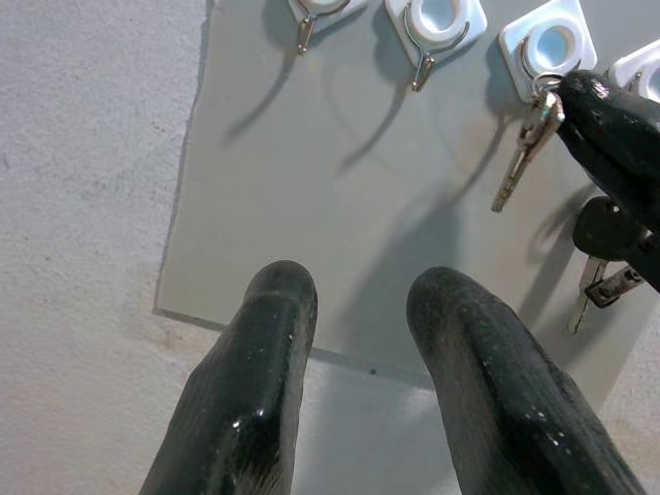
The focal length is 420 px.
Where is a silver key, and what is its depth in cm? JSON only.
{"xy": [594, 270], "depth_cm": 22.9}
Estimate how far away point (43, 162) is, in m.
0.23
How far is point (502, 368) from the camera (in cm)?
6.2
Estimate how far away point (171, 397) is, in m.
0.28
